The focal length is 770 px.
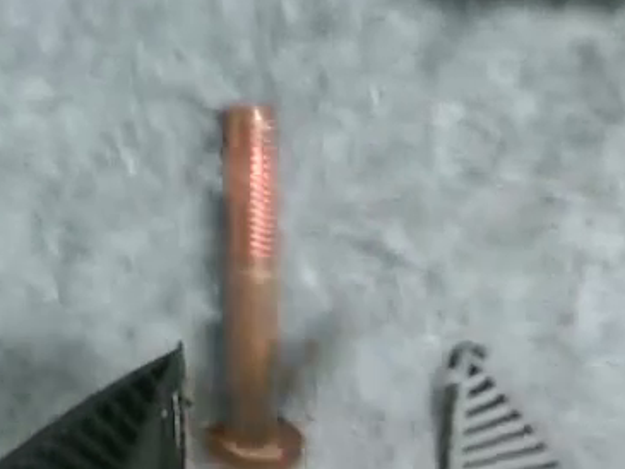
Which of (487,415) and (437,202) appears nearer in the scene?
(487,415)

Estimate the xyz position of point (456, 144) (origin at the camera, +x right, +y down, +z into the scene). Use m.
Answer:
(0.025, -0.016, 0.140)

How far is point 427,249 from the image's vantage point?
14.9cm

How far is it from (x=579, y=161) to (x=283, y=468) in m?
0.081

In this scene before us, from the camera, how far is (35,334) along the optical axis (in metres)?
0.150

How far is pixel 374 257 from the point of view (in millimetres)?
148

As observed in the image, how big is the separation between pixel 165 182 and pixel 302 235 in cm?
2.8

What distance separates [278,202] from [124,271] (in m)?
0.033

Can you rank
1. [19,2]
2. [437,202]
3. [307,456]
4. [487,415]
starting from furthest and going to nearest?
[307,456], [437,202], [19,2], [487,415]

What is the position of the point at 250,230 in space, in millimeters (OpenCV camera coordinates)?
(-11, -1, 140)

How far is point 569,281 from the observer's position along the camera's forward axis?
0.153 m

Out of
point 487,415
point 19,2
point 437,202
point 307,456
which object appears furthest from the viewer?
point 307,456

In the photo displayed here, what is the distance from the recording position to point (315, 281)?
0.491ft

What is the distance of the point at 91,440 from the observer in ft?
0.325

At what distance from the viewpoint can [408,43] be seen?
132mm

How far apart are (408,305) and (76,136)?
71mm

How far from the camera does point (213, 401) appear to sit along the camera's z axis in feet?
0.523

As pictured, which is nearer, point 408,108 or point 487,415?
point 487,415

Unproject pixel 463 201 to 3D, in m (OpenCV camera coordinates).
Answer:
(0.027, -0.006, 0.145)

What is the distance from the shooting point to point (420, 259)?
14.9 centimetres

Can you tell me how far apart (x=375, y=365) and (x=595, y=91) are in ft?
0.213

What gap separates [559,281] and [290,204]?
5.3 centimetres

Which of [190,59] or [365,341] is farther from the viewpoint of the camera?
[365,341]
